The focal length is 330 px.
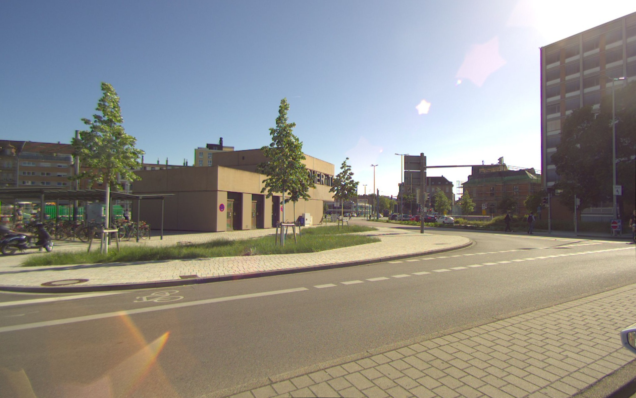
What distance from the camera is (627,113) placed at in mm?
40027

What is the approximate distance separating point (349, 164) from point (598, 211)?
52.3m

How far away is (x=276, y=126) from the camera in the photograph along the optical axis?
13691 mm

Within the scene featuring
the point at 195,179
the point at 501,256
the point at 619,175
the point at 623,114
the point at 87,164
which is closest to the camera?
the point at 501,256

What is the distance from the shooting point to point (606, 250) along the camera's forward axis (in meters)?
11.9

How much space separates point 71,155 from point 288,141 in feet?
25.3

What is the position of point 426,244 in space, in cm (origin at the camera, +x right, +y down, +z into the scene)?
(444, 173, 1362)

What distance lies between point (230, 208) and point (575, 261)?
2098 centimetres

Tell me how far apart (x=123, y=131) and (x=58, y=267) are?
17.9ft

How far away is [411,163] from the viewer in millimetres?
26568

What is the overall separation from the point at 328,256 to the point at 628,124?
47.1 metres

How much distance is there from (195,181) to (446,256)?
19104mm

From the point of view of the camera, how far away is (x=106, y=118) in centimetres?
1133

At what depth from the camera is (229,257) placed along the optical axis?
33.6ft

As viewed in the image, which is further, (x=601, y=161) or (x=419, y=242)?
(x=601, y=161)

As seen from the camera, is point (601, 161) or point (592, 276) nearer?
point (592, 276)

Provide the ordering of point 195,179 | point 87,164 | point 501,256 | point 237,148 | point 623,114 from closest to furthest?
point 501,256, point 87,164, point 195,179, point 237,148, point 623,114

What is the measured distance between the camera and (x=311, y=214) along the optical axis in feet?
122

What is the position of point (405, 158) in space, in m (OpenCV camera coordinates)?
(6.94, -3.39, 26.49)

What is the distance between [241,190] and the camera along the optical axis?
2583cm

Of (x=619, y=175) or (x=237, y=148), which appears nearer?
(x=237, y=148)

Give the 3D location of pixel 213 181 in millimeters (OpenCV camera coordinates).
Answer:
(-7601, -1382, 23205)

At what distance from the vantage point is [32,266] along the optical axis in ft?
29.4
